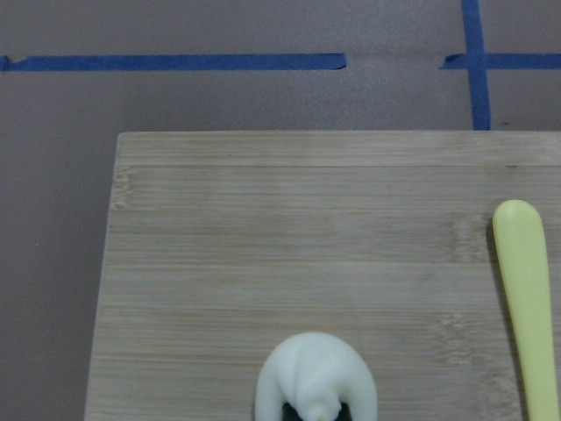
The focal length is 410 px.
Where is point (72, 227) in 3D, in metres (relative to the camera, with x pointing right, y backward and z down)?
(-0.107, -0.208, 0.009)

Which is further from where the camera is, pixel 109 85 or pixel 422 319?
pixel 109 85

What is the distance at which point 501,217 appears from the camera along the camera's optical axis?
179 mm

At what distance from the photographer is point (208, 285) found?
0.18 m

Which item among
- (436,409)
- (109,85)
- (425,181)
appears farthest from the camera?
(109,85)

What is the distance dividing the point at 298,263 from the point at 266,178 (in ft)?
0.14

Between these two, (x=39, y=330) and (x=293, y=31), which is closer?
(x=39, y=330)

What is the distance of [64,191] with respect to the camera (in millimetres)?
213

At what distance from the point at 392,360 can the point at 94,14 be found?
0.809 feet

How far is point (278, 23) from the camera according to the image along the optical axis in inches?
9.16

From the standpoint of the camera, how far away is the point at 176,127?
0.718 ft

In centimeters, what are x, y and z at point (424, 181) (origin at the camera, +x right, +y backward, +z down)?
(6.8, -19.2, -1.3)

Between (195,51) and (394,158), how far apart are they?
0.13 meters

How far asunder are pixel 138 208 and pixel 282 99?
95 mm

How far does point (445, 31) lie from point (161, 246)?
194mm

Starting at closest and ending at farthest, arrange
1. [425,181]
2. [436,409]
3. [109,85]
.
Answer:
[436,409], [425,181], [109,85]

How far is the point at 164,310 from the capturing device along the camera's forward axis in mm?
183

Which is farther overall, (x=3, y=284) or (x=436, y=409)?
(x=3, y=284)

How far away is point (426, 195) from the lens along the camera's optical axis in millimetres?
190

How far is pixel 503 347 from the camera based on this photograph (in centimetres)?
17.2

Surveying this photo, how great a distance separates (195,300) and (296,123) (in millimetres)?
105

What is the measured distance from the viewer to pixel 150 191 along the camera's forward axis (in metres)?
0.20

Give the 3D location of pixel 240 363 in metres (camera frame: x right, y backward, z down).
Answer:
(-0.018, -0.176, 0.067)
